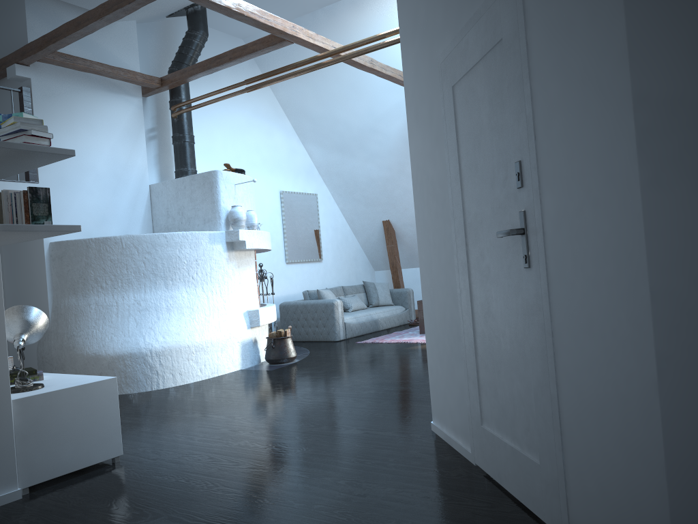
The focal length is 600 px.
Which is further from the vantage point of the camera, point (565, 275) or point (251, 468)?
point (251, 468)

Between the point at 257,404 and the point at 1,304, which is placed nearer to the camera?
the point at 1,304

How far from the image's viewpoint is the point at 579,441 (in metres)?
2.00

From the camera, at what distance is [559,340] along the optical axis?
81.9 inches

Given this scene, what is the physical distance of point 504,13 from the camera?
89.9 inches

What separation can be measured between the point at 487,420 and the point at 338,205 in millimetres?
8632

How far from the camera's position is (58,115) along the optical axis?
6706mm

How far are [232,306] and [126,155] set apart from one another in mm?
2325

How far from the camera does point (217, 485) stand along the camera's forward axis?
306cm

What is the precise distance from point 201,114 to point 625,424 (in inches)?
313

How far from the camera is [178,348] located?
20.3 feet

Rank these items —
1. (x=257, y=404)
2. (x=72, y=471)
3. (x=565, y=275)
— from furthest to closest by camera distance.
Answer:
(x=257, y=404) > (x=72, y=471) > (x=565, y=275)

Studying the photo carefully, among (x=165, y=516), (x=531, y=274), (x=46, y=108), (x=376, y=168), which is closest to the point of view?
(x=531, y=274)

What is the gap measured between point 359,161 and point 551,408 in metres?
8.45

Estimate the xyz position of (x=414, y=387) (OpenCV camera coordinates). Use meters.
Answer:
(0.55, 1.05, 5.09)

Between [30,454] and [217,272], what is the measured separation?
3.75 m

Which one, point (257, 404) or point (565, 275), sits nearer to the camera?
point (565, 275)

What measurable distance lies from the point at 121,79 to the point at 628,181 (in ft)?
22.3

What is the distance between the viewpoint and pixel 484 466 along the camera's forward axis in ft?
9.52

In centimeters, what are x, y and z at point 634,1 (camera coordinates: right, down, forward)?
(74, -68, 157)

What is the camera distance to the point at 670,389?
156cm

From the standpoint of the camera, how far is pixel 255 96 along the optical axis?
965cm

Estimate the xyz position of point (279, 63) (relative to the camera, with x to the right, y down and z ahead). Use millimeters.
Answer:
(-1102, -3133, 9532)
